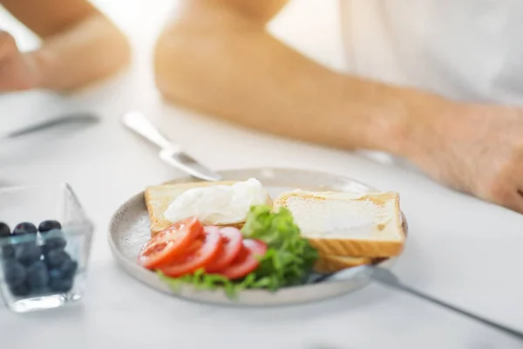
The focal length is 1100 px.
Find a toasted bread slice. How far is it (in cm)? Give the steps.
Location: (347, 222)
Opposite edges: (274, 204), (404, 236)
Apparent span = sqrt((404 - 274)^2 + (236 - 204)^2) = 134 px
Actual span: about 10.8 cm
Depth = focal length * actual span / apparent span = 1100 * 10.8 / 134 = 88.7 cm
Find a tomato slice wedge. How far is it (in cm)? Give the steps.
Location: (169, 243)
Opposite edges: (140, 263), (200, 222)
Apparent span = sqrt((200 - 140)^2 + (263 - 222)^2) = 73 px
Actual span: about 5.5 cm
Depth = focal length * actual span / apparent span = 1100 * 5.5 / 73 = 82.9 cm
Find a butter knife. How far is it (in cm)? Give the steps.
Location: (167, 147)
Opposite edges: (125, 113), (218, 180)
Apparent span = sqrt((218 - 125)^2 + (180 - 113)^2) = 115 px
Actual span: about 11.4 cm
Depth = focal length * actual span / apparent span = 1100 * 11.4 / 115 = 109.0 cm
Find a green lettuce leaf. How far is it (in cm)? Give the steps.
Location: (271, 266)
Opposite edges: (173, 290), (306, 240)
Apparent span = sqrt((306 - 173)^2 + (290 - 240)^2) = 142 px
Actual span: about 10.6 cm
Depth = focal length * actual span / apparent span = 1100 * 10.6 / 142 = 82.1 cm
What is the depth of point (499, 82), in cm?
121.3
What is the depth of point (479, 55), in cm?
122.7
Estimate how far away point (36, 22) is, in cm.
144.0
